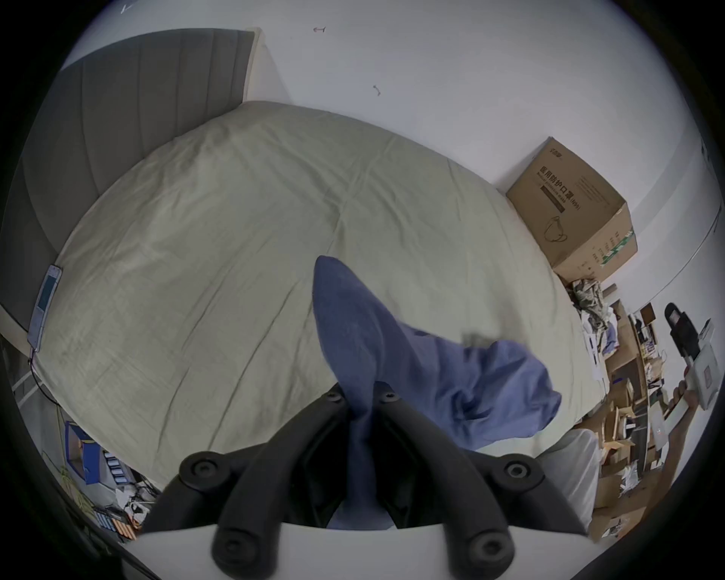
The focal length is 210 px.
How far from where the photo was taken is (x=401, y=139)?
78.0 cm

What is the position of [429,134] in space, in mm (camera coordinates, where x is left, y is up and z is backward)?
(-321, 760, -827)

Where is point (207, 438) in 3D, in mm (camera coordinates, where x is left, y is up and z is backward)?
(147, -140, -134)

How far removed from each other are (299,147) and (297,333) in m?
0.47

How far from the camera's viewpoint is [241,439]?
14.8cm

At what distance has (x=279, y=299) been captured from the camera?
237mm

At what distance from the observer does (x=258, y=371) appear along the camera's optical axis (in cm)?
18.9

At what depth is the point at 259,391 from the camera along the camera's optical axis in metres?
0.18

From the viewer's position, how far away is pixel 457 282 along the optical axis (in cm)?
36.7

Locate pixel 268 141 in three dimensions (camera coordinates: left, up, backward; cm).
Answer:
(23.8, 37.8, -42.2)

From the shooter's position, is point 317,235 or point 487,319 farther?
point 487,319

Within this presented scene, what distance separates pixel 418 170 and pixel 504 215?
442mm

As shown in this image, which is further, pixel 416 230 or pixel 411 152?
pixel 411 152

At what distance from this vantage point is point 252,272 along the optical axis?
24.1 cm

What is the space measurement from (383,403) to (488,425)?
22.2 centimetres

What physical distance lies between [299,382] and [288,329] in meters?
0.06

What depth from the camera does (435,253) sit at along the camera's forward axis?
1.266 feet

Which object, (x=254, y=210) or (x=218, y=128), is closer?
(x=254, y=210)

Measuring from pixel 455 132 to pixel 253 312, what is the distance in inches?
45.08

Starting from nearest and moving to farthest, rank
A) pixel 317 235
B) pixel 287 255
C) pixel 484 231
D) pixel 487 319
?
pixel 287 255 < pixel 317 235 < pixel 487 319 < pixel 484 231

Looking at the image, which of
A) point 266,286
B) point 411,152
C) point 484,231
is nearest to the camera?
point 266,286

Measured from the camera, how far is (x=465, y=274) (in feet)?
1.28

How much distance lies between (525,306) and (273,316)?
0.54 metres
